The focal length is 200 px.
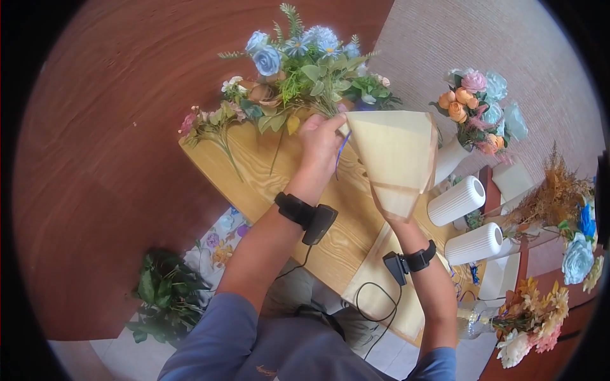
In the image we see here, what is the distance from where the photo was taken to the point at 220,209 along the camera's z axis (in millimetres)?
1104

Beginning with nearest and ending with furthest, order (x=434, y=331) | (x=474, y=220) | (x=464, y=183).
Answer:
(x=434, y=331) < (x=464, y=183) < (x=474, y=220)

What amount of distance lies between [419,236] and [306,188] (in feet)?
0.727

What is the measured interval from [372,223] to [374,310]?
0.234m

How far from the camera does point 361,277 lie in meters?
0.450

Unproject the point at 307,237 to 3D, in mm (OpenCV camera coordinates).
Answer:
(-8, 62, 313)

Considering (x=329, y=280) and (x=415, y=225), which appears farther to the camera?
(x=329, y=280)

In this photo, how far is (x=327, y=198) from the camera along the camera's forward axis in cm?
52.3

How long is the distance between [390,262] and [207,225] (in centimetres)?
108.4

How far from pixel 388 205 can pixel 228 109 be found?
500 mm

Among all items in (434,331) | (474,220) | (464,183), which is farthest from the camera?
(474,220)

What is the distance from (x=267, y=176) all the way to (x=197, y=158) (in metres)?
0.240

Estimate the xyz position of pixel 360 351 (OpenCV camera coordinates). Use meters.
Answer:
(0.149, 0.479, 0.465)

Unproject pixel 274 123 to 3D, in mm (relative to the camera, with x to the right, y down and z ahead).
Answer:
(-69, -136, 331)

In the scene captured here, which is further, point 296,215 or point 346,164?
point 346,164

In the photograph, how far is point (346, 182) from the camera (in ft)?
1.816

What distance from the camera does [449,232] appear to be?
0.564 metres

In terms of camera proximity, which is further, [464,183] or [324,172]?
[464,183]

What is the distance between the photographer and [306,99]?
0.322 meters

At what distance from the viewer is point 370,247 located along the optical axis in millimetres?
490

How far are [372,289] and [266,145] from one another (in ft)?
1.625

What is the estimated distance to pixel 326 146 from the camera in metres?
0.307

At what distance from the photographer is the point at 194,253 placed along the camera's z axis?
39.86 inches
